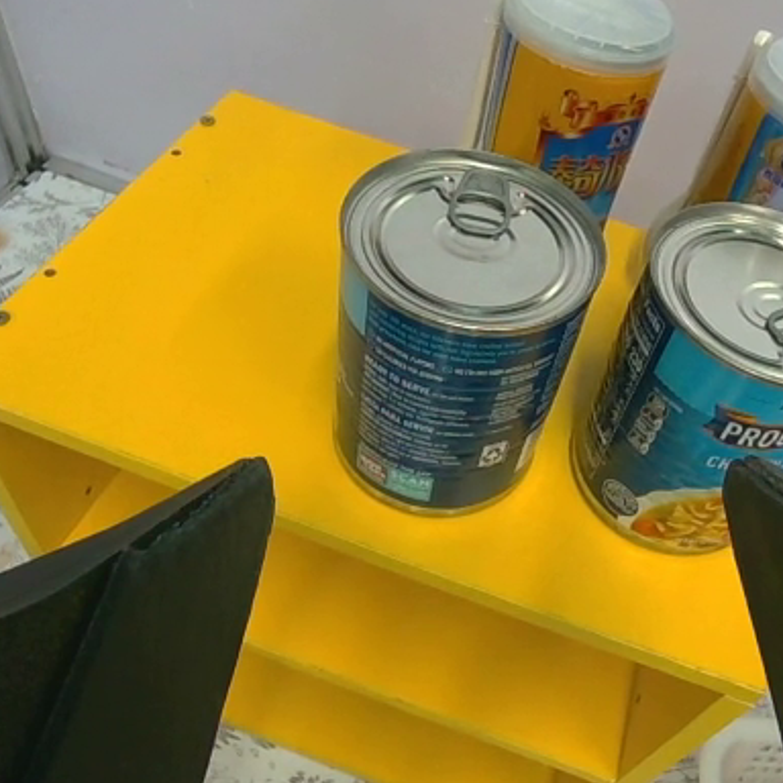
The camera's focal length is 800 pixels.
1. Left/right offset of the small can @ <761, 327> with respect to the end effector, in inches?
right 3.3
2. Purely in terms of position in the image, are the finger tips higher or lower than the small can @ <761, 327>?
lower
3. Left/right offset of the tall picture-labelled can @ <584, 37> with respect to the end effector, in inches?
right 1.1
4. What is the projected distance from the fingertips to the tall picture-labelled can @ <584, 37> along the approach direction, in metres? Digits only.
0.191
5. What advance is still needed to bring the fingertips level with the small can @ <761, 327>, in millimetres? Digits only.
95
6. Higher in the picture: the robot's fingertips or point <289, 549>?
the robot's fingertips
